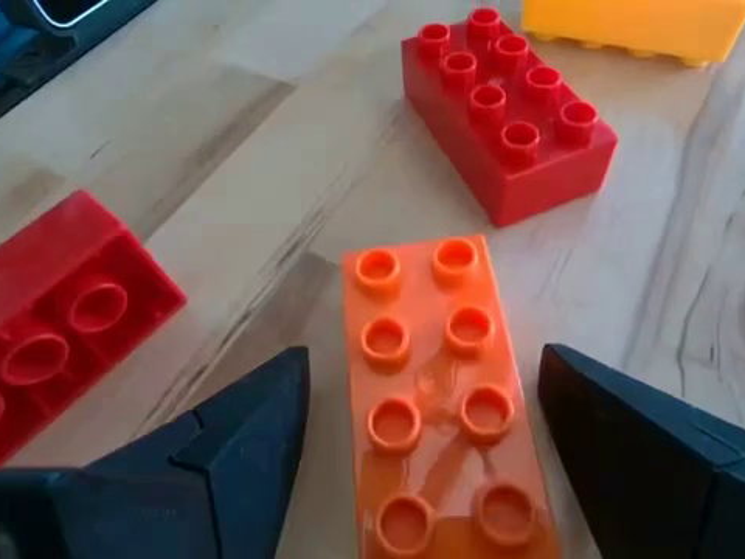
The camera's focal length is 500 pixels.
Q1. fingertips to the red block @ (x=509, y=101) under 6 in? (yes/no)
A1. Yes.

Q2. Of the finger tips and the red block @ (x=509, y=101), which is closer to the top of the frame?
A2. The red block @ (x=509, y=101).

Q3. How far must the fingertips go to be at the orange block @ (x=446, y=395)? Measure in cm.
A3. Around 1.9 cm.

